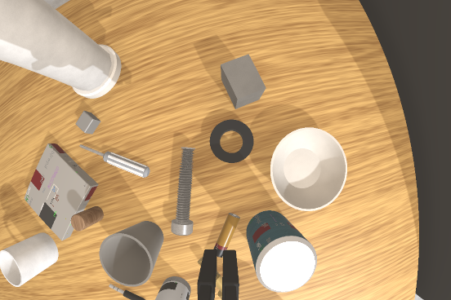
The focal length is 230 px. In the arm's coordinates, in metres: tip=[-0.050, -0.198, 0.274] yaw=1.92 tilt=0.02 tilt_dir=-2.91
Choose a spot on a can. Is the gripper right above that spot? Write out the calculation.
Can: at (279, 252)
Where the gripper would land: (222, 203)
Offset right in the picture ≈ 0.057 m
Offset up in the picture ≈ -0.024 m
Picture right, in the arm's axes = (cos(yaw), sin(yaw)) = (cos(1.92), sin(1.92)) = (-0.342, 0.940)
Picture up, in the arm's axes = (-sin(yaw), cos(yaw)) = (-0.940, -0.342)
Move = offset right × picture right + offset up × picture up = 0.057 × (-0.342, 0.940) + (-0.024) × (-0.940, -0.342) = (0.003, 0.062) m
Goal = tip + move = (-0.050, -0.198) + (0.003, 0.062) = (-0.047, -0.136) m
Length of the move = √(0.003² + 0.062²) = 0.062 m
Lined up (within 0.02 m)? 0.062 ≥ 0.02, so no
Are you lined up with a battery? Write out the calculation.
Battery: at (226, 233)
Where the gripper would land: (222, 203)
Offset right in the picture ≈ 0.006 m
Offset up in the picture ≈ -0.039 m
Picture right, in the arm's axes = (cos(yaw), sin(yaw)) = (cos(1.92), sin(1.92)) = (-0.342, 0.940)
Picture up, in the arm's axes = (-sin(yaw), cos(yaw)) = (-0.940, -0.342)
Move = offset right × picture right + offset up × picture up = 0.006 × (-0.342, 0.940) + (-0.039) × (-0.940, -0.342) = (0.035, 0.019) m
Goal = tip + move = (-0.050, -0.198) + (0.035, 0.019) = (-0.015, -0.179) m
Length of the move = √(0.035² + 0.019²) = 0.040 m
Lined up (within 0.02 m)? 0.040 ≥ 0.02, so no
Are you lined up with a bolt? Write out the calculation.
Bolt: at (184, 196)
Where the gripper would land: (222, 203)
Offset right in the picture ≈ -0.052 m
Offset up in the picture ≈ 0.014 m
Picture right, in the arm's axes = (cos(yaw), sin(yaw)) = (cos(1.92), sin(1.92)) = (-0.342, 0.940)
Picture up, in the arm's axes = (-sin(yaw), cos(yaw)) = (-0.940, -0.342)
Move = offset right × picture right + offset up × picture up = -0.052 × (-0.342, 0.940) + 0.014 × (-0.940, -0.342) = (0.005, -0.054) m
Goal = tip + move = (-0.050, -0.198) + (0.005, -0.054) = (-0.045, -0.252) m
Length of the move = √(0.005² + (-0.054)²) = 0.054 m
Lined up (within 0.02 m)? 0.054 ≥ 0.02, so no
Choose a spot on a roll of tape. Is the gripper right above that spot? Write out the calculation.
Roll of tape: at (235, 127)
Where the gripper would land: (222, 203)
Offset right in the picture ≈ 0.016 m
Offset up in the picture ≈ 0.107 m
Picture right, in the arm's axes = (cos(yaw), sin(yaw)) = (cos(1.92), sin(1.92)) = (-0.342, 0.940)
Picture up, in the arm's axes = (-sin(yaw), cos(yaw)) = (-0.940, -0.342)
Move = offset right × picture right + offset up × picture up = 0.016 × (-0.342, 0.940) + 0.107 × (-0.940, -0.342) = (-0.106, -0.022) m
Goal = tip + move = (-0.050, -0.198) + (-0.106, -0.022) = (-0.156, -0.220) m
Length of the move = √((-0.106)² + (-0.022)²) = 0.108 m
Lined up (within 0.02 m)? 0.108 ≥ 0.02, so no
